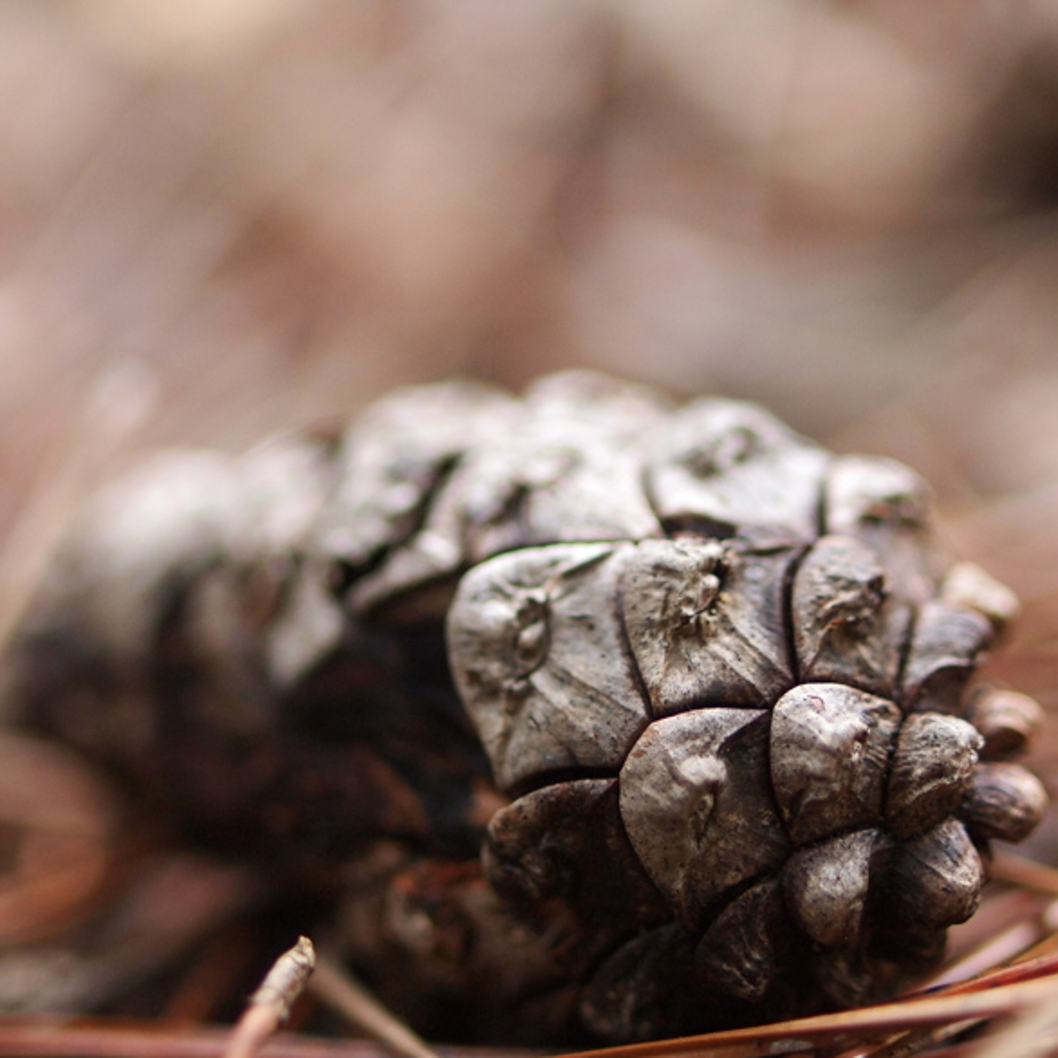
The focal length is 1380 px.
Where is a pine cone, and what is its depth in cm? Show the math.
Location: (562, 699)
Edge pixels: (58, 596), (1042, 795)
Size in pixels = sqrt((1042 - 58)^2 + (795 - 596)^2) = 1004 px
Physical size: about 3.9 cm
Depth = focal length * physical size / size in pixels = 1380 * 3.9 / 1004 = 5.4 cm
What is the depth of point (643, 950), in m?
0.05
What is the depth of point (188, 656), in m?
0.07
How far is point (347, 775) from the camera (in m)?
0.06
